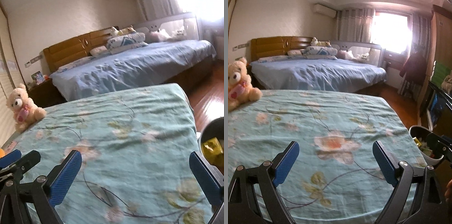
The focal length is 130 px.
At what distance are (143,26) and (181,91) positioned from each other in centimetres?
237.7

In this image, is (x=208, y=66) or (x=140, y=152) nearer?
(x=140, y=152)

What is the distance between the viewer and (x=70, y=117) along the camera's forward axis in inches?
18.93

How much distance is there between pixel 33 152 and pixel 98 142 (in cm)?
17.4

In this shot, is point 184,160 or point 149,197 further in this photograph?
point 184,160

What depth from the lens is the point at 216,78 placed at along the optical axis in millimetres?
1330

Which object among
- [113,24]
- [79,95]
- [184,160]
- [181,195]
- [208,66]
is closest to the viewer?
[181,195]

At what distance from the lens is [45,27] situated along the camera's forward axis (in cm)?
202.3

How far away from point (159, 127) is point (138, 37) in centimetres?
187.2

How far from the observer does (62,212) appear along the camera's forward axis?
0.172 metres

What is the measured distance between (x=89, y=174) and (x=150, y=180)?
0.117 m

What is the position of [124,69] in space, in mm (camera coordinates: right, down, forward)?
(68, -251, 750)

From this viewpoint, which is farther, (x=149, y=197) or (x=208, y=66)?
(x=208, y=66)

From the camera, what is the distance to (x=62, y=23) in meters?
2.162

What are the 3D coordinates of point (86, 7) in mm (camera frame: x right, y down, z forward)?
(-685, -2331, 2252)

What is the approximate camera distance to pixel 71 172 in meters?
0.095

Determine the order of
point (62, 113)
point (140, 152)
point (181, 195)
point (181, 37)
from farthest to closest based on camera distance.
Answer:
1. point (181, 37)
2. point (62, 113)
3. point (140, 152)
4. point (181, 195)

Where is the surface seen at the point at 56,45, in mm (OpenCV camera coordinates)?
(-1153, -1275, 2211)

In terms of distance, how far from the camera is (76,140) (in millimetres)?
344

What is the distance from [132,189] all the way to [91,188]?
0.246 ft

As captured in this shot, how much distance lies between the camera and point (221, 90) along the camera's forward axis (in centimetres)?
107.7

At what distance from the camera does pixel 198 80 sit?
4.025 ft

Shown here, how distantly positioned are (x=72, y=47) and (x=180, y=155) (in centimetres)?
272.8
